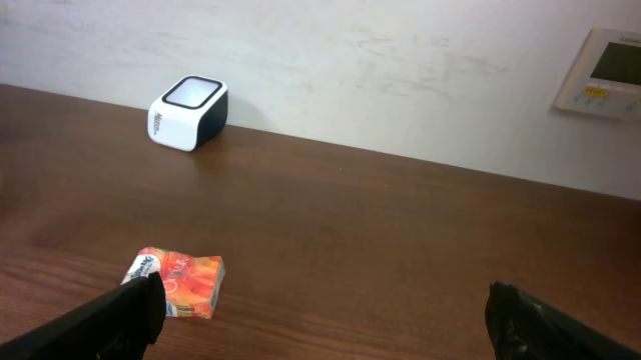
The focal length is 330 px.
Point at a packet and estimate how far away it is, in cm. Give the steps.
Pixel: (192, 274)
Edges: (167, 315), (176, 252)
Size in pixels = √((176 - 167)² + (315 - 252)²) = 64 px
Actual size ≈ 5.4 cm
Depth = focal length · actual size / size in pixels = 330 · 5.4 / 64 = 27.8 cm
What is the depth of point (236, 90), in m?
0.607
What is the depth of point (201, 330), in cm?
26.1
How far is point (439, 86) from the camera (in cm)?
55.9
